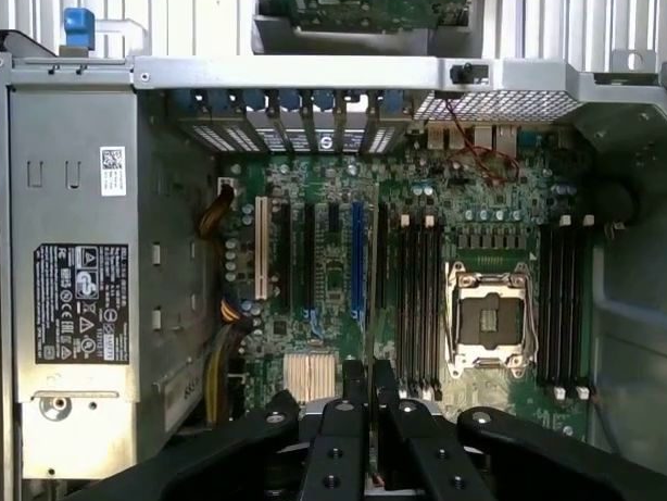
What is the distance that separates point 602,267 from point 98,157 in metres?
0.387

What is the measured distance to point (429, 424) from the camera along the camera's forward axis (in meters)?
0.101

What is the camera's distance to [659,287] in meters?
0.298

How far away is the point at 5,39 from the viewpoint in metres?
0.216

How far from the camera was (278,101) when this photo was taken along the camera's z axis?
9.92 inches

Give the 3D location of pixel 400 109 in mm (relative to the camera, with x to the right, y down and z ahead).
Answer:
(40, -85, 258)

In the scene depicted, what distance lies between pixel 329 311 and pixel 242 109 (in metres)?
0.187

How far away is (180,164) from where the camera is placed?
28.4cm

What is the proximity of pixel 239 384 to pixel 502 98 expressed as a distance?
11.69 inches

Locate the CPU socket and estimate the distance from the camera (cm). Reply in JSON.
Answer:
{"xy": [486, 317], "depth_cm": 37.1}

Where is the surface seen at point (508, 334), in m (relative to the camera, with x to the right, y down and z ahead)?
(0.153, 0.073, 0.372)

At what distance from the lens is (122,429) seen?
0.228 metres

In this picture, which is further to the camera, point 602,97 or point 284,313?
point 284,313

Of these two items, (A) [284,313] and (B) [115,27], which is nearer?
(B) [115,27]

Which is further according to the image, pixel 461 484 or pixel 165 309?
pixel 165 309

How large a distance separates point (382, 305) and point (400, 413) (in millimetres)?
262

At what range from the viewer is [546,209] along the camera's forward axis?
1.216 ft

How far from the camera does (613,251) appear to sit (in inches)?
13.82
